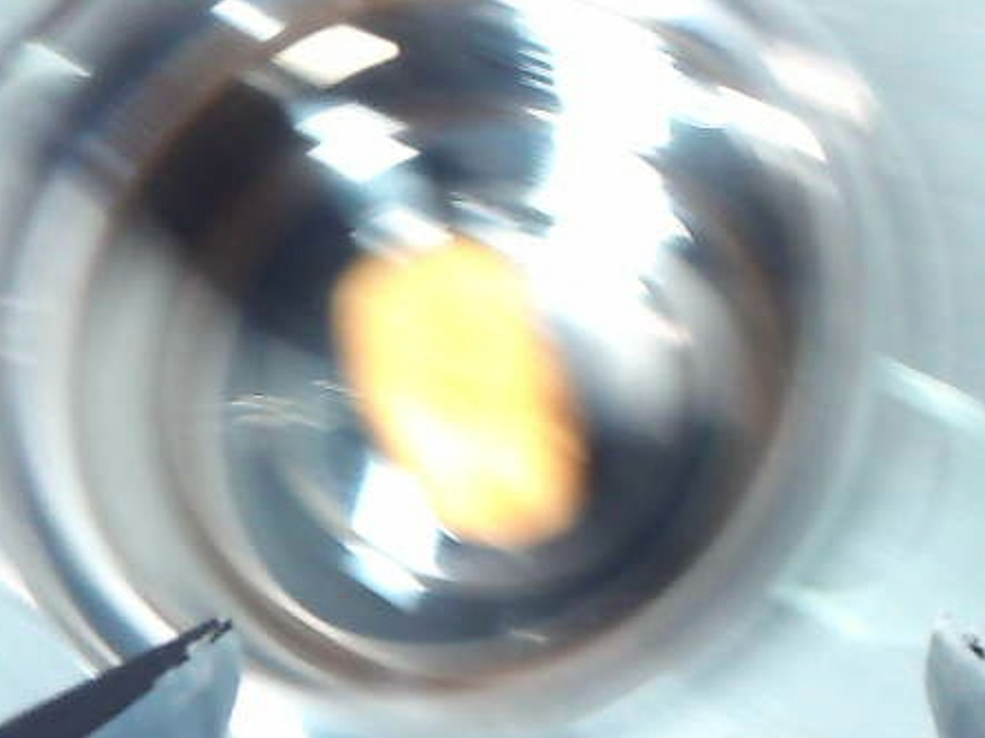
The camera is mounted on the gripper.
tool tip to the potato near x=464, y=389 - 15.0 cm.
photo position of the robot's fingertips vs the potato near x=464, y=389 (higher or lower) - Lower.
